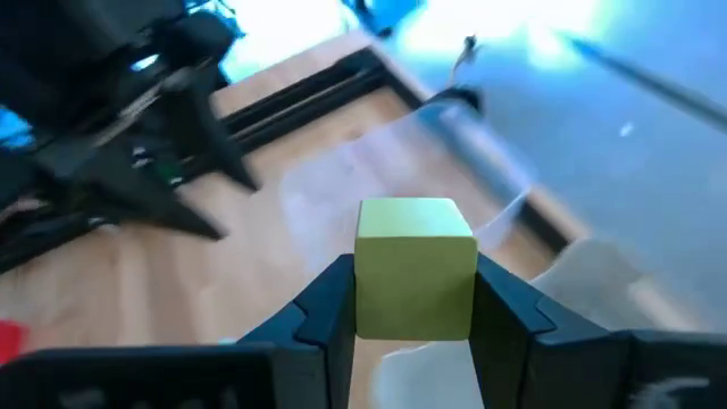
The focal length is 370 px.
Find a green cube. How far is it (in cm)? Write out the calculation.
Location: (415, 253)
Opposite edges: (354, 269), (475, 269)
Size in the image = 475 − 354 = 121 px
Physical size ≈ 3.0 cm
Distance from the camera = focal length × physical size ÷ size in the image = 370 × 3.0 ÷ 121 = 9.2 cm
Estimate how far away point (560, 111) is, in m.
1.660
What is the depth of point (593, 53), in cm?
184.7
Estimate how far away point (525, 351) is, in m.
0.062
